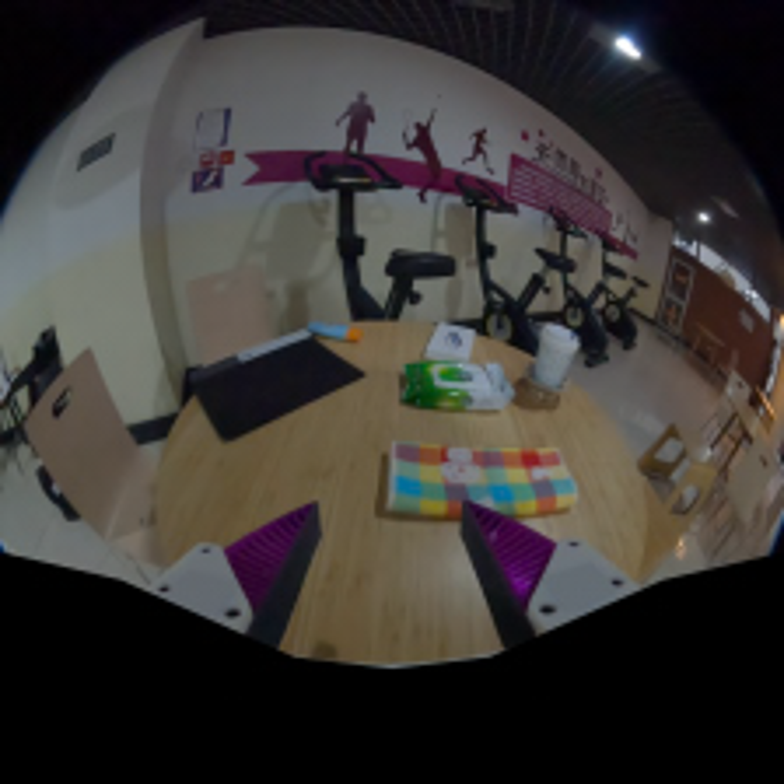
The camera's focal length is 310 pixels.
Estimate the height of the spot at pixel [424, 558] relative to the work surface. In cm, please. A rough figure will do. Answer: Relative to the work surface, the height of the spot at pixel [424, 558] is 0 cm.
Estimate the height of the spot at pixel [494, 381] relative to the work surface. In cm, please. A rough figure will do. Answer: Measured up from the work surface, the spot at pixel [494, 381] is at 5 cm.
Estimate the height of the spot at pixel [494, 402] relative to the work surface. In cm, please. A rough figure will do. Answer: Relative to the work surface, the height of the spot at pixel [494, 402] is 2 cm.
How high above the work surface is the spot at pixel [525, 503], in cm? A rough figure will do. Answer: The spot at pixel [525, 503] is 2 cm above the work surface.
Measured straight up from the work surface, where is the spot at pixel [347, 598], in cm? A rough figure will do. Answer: Measured up from the work surface, the spot at pixel [347, 598] is at 0 cm.
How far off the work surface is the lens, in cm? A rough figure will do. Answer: The camera is 35 cm above the work surface.
